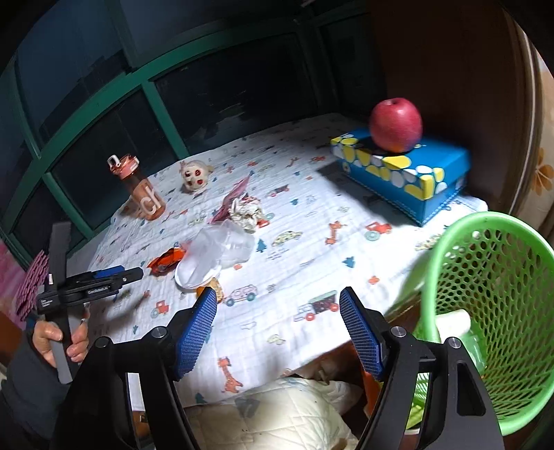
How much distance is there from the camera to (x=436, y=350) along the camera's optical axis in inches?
2.38

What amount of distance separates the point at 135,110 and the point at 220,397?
2.812 ft

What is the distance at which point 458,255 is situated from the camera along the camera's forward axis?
210 millimetres

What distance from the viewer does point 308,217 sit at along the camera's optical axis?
1.192 feet

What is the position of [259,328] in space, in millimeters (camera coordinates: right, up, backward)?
(-21, -113, -242)

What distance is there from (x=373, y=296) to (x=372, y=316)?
15.3cm

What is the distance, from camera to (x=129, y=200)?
28.55 inches

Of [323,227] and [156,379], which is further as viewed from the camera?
[323,227]

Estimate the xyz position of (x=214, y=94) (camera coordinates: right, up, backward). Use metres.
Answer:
(-0.223, 0.505, -0.619)

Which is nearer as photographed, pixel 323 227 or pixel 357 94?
pixel 323 227

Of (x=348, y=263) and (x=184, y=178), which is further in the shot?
(x=184, y=178)

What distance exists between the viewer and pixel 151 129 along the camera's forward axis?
2.021 feet

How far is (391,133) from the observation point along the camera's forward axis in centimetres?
24.0

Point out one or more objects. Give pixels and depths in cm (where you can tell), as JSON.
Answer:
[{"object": "blue box", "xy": [403, 173], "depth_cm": 23.7}, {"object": "green basket", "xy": [499, 312]}, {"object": "red apple", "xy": [395, 125], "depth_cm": 22.9}]

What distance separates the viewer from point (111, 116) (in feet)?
1.686

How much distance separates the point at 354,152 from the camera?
1.057 ft

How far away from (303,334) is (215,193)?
436 millimetres

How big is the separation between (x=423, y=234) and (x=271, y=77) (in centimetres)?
73.9
